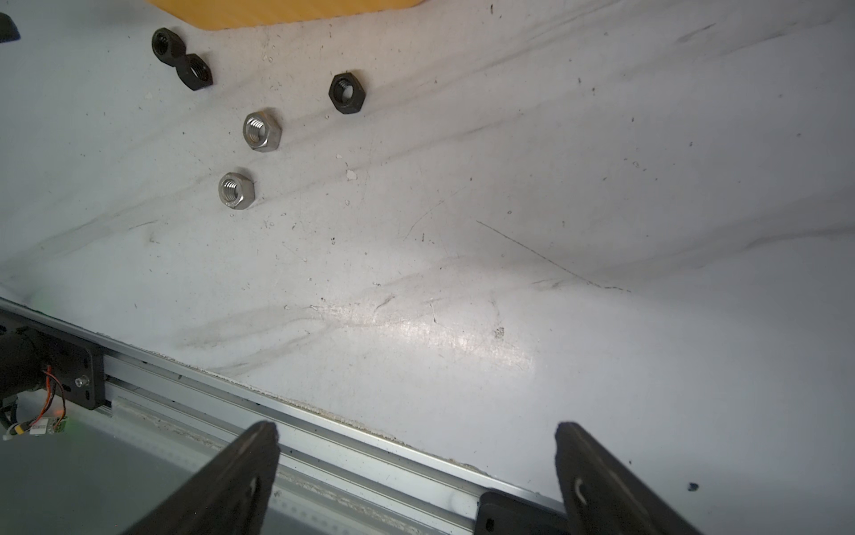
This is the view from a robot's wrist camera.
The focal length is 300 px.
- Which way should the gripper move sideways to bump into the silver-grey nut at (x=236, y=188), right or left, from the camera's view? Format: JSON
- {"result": "left"}
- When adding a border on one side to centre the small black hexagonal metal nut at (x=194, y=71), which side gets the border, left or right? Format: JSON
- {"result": "left"}
